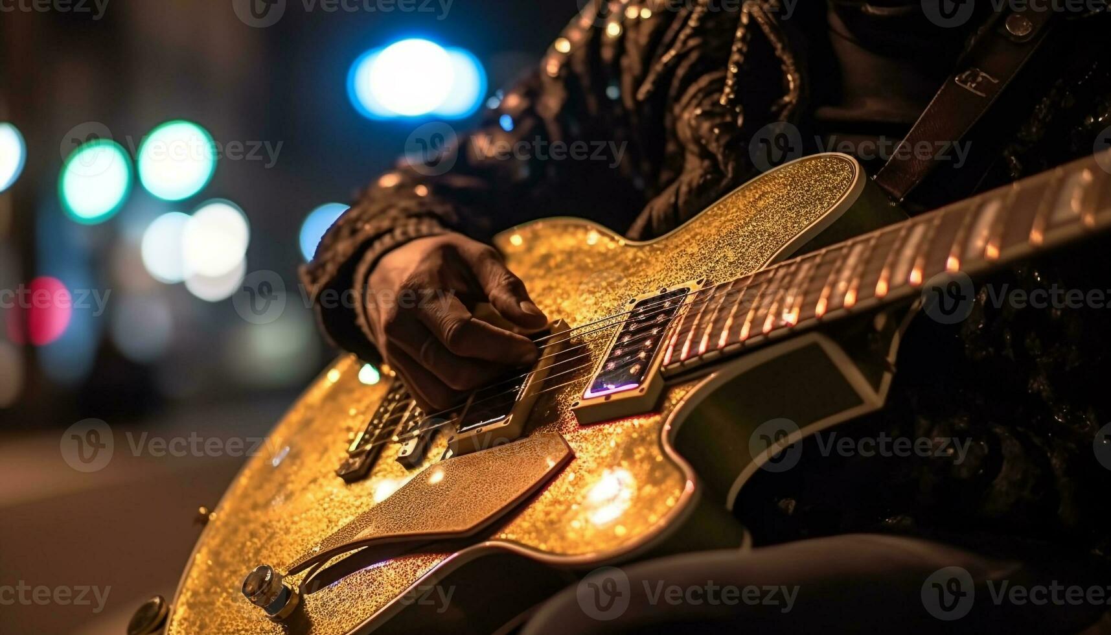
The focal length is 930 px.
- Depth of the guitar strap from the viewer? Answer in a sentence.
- It's 58.3 cm away.
